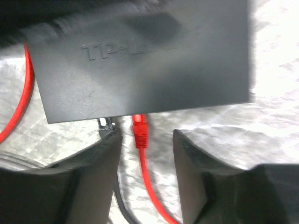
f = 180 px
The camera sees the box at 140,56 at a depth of 13.0 centimeters.
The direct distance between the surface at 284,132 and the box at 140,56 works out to 14.2 centimeters.
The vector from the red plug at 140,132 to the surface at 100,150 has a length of 5.7 centimeters.
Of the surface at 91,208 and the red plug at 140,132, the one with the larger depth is the red plug at 140,132.
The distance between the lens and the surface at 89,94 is 13.8 centimeters.
